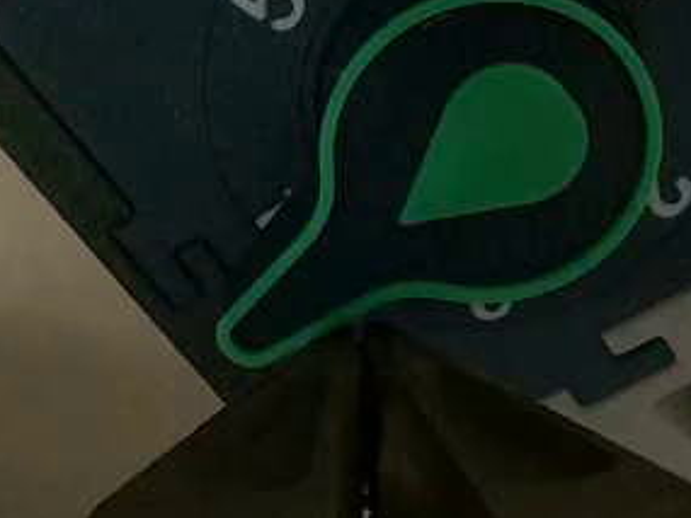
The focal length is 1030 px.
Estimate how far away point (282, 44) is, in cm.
14.2
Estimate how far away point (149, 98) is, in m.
0.146
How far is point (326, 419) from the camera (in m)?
0.103
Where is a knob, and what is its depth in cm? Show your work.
Position in the image: (476, 170)
Edge pixels: (318, 134), (607, 254)
Size in pixels = √((607 - 318)² + (254 - 134)²) = 313 px
Actual size ≈ 3.9 cm
Depth = focal length · actual size / size in pixels = 1030 · 3.9 / 313 = 12.8 cm
